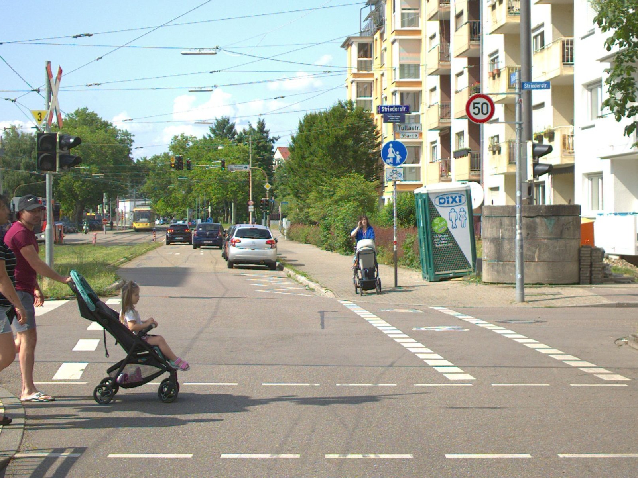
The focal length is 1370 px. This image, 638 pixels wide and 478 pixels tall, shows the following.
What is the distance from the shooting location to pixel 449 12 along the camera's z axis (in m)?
67.1

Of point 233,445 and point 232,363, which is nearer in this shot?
point 233,445

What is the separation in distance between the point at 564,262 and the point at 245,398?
19.2 metres

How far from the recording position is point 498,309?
24.8 m

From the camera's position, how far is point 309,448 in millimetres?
8902

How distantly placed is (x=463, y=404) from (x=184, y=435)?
2.70 metres

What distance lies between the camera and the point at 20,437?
9246 mm

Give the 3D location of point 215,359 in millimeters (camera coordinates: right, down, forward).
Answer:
(-1117, 1290, 14665)

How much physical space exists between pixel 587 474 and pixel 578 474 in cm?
6

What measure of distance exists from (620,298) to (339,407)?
16673 mm

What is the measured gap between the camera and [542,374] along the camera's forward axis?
532 inches

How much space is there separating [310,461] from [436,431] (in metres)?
1.70

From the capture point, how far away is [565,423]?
10060 millimetres

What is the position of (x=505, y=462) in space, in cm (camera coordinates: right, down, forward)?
(114, 136, 837)

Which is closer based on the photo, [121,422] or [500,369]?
[121,422]

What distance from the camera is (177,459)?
8.49 m

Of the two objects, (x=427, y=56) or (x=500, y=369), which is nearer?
(x=500, y=369)

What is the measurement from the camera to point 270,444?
9046 mm

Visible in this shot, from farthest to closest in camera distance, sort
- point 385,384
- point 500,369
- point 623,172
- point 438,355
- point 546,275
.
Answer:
point 623,172, point 546,275, point 438,355, point 500,369, point 385,384

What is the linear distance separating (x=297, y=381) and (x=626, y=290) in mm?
16993

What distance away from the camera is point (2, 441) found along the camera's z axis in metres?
9.11

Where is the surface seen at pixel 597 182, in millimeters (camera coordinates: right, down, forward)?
(8631, -1754, 42335)

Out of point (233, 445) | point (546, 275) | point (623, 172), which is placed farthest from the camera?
point (623, 172)
